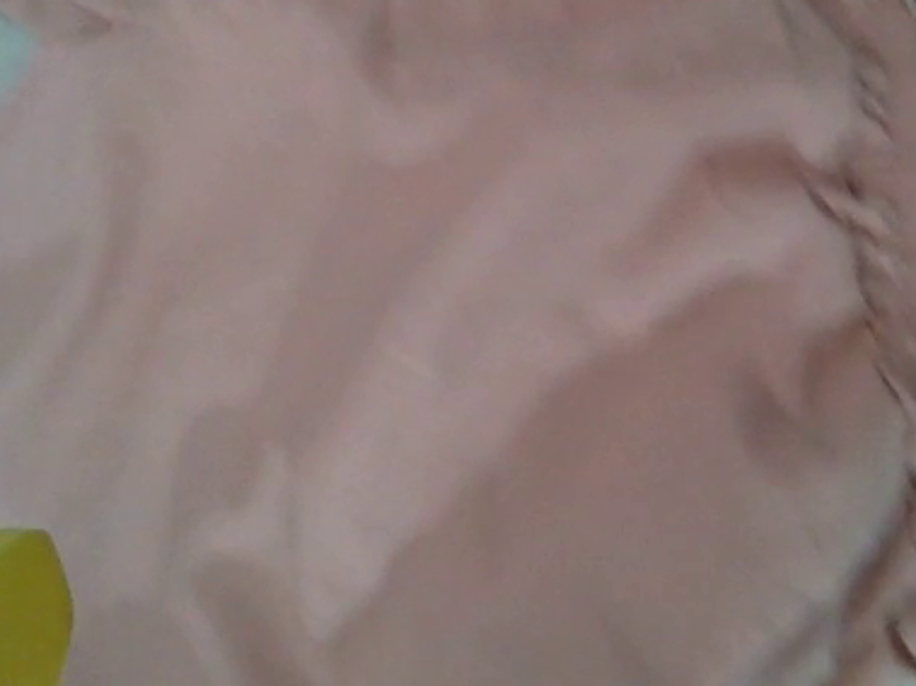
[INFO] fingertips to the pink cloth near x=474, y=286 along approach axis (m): 0.20
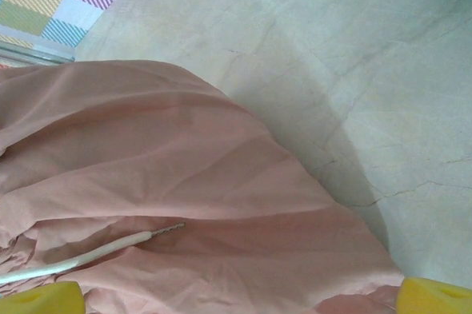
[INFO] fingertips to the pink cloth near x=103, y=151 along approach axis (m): 0.10
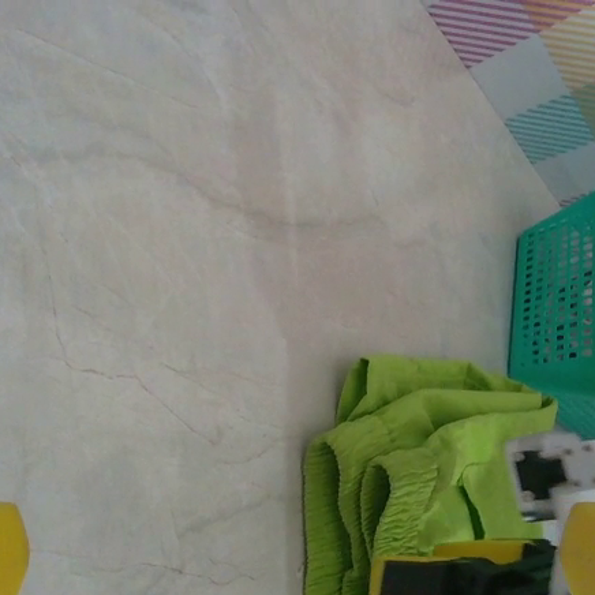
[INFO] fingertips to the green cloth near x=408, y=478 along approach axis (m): 0.18
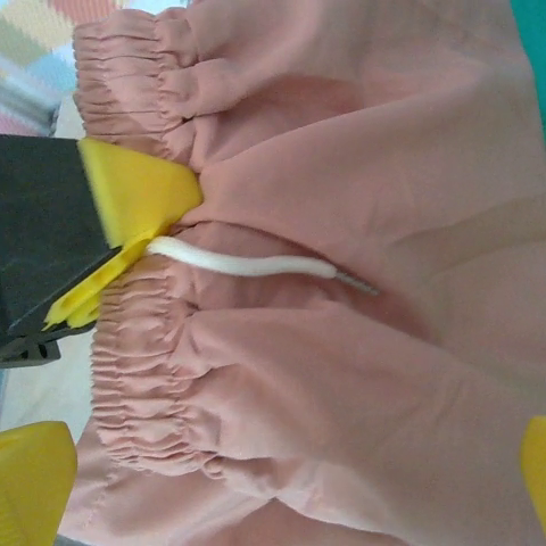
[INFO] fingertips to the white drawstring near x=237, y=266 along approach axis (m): 0.05
